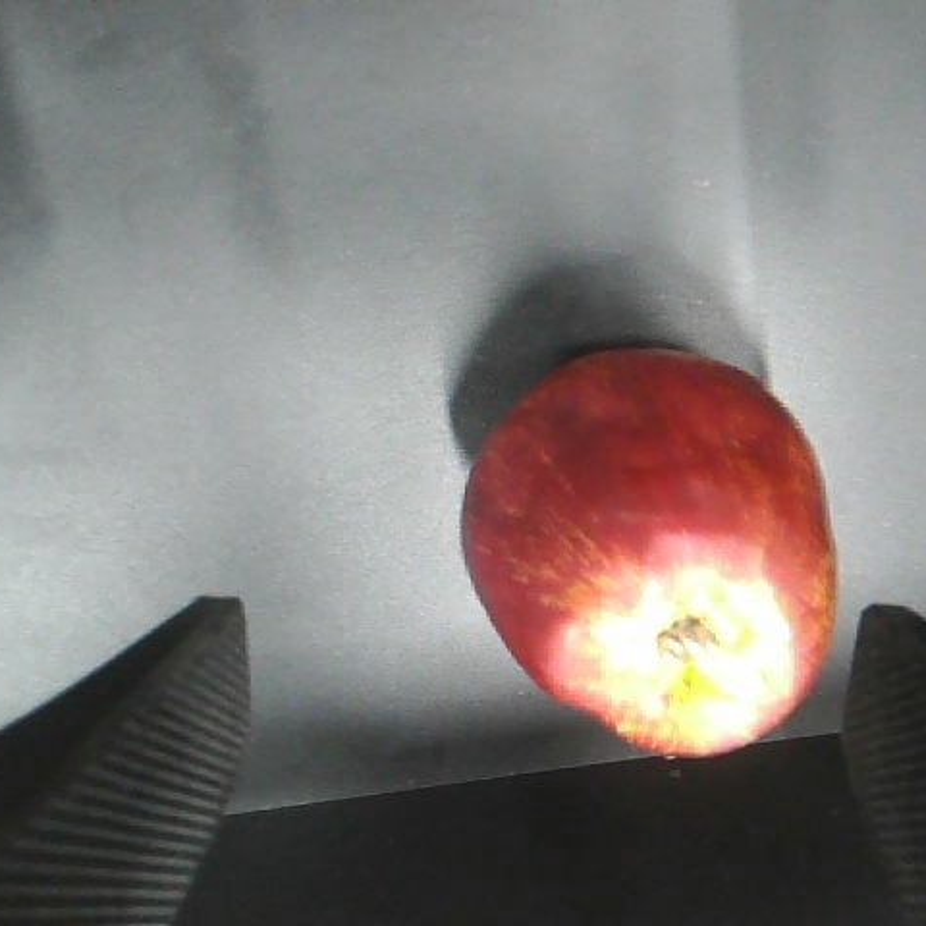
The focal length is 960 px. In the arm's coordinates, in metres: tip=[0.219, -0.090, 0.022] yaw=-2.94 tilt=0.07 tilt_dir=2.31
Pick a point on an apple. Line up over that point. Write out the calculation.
Apple: pixel (647, 519)
Spot straight below the gripper: (551, 474)
Gap right in the image ≈ 0.015 m
Gap up in the image ≈ -0.002 m
Image right, in the arm's axes = (cos(yaw), sin(yaw)) = (cos(-2.94), sin(-2.94)) = (-0.980, -0.200)
Image up, in the arm's axes = (-sin(yaw), cos(yaw)) = (0.200, -0.980)
Move = gap right × image right + gap up × image up = 0.015 × (-0.980, -0.200) + (-0.002) × (0.200, -0.980) = (-0.015, -0.001) m
Goal = tip + move = (0.219, -0.090) + (-0.015, -0.001) = (0.204, -0.091) m
Length of the move = √((-0.015)² + (-0.001)²) = 0.015 m
Lined up already (within 0.02 m)? 0.015 < 0.02, so yes
